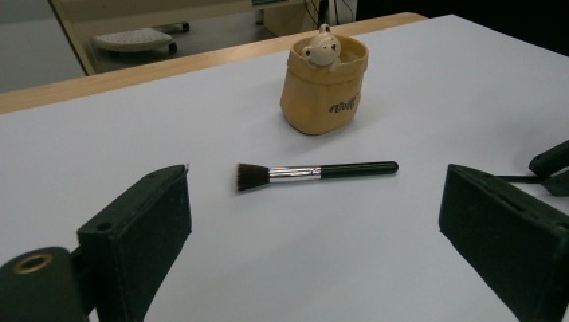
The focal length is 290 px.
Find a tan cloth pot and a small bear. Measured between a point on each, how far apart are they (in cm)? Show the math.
Tan cloth pot: pixel (321, 97), depth ≈ 27.2 cm
Small bear: pixel (321, 52), depth ≈ 23.7 cm
Difference in the image plane ≈ 2.9 cm
Depth difference = 27.2 - 23.7 = 3.5 cm
Total distance = √(difference in the image plane² + depth difference²) = √(2.9² + 3.5²) = 4.5 cm
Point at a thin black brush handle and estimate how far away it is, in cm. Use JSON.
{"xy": [372, 168], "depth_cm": 26.2}
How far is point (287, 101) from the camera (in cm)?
29.7
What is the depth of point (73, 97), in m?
0.375
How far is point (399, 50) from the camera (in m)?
0.470
